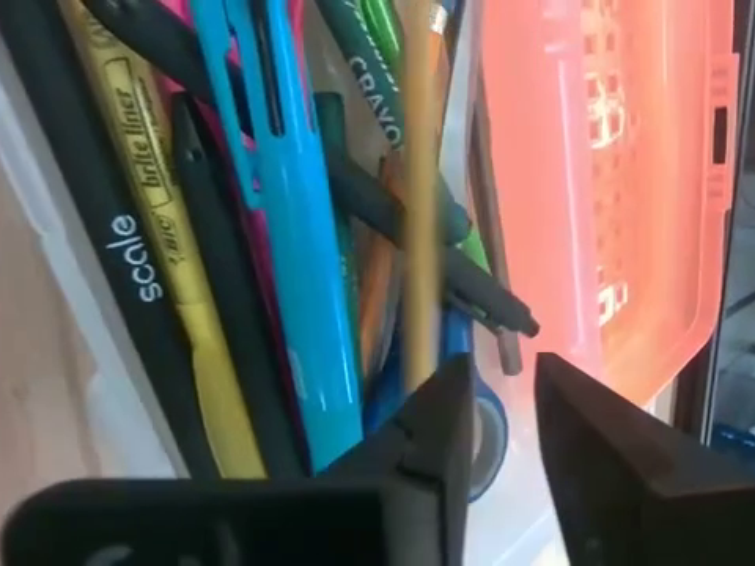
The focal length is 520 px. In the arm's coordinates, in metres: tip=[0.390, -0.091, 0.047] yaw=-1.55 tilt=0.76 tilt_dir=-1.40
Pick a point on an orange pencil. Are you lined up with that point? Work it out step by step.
Orange pencil: at (419, 236)
Spot straight below the gripper: (396, 330)
Error right in the picture ≈ 0.005 m
Error up in the picture ≈ 0.026 m
Picture right, in the arm's axes = (cos(yaw), sin(yaw)) = (cos(-1.55), sin(-1.55)) = (0.021, -1.000)
Picture up, in the arm's axes = (-sin(yaw), cos(yaw)) = (1.000, 0.021)
Move = error right × picture right + error up × picture up = 0.005 × (0.021, -1.000) + 0.026 × (1.000, 0.021) = (0.026, -0.004) m
Target = tip + move = (0.390, -0.091) + (0.026, -0.004) = (0.416, -0.095) m
Distance to move = √(0.026² + (-0.004)²) = 0.026 m
Lined up (within 0.02 m)? 0.026 ≥ 0.02, so no
